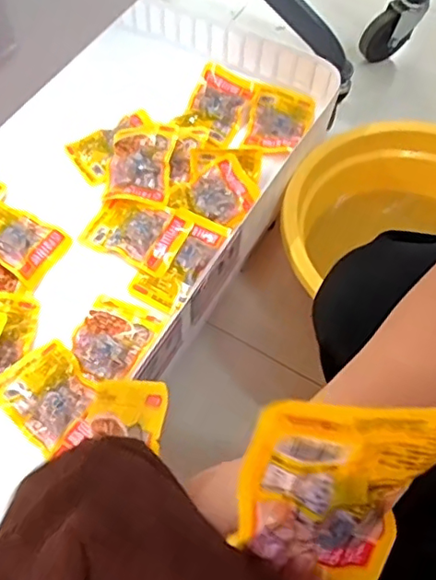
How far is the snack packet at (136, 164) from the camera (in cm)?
70.8
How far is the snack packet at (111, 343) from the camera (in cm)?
59.1
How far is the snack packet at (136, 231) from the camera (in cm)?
65.8
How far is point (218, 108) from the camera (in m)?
0.76
